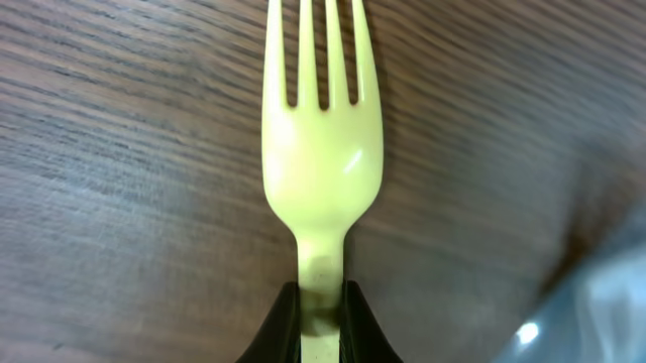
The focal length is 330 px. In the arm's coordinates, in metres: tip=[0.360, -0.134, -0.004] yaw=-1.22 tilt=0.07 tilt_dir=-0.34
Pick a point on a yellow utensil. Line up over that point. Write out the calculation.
Yellow utensil: pixel (321, 144)
Going straight down, the gripper lands at: (320, 298)
Offset right in the picture: about 0.000 m
Offset up in the picture: about 0.047 m
Picture right, in the arm's axes = (cos(yaw), sin(yaw)) = (cos(-1.22), sin(-1.22)) = (0.344, -0.939)
Picture up, in the arm's axes = (-sin(yaw), cos(yaw)) = (0.939, 0.344)
Move = offset right * picture right + offset up * picture up = 0.000 * (0.344, -0.939) + 0.047 * (0.939, 0.344) = (0.044, 0.016) m
Target = tip + move = (0.360, -0.134) + (0.044, 0.016) = (0.404, -0.118) m
Distance to move = sqrt(0.044^2 + 0.016^2) = 0.047 m
Lined up already (within 0.02 m)? 0.047 >= 0.02, so no
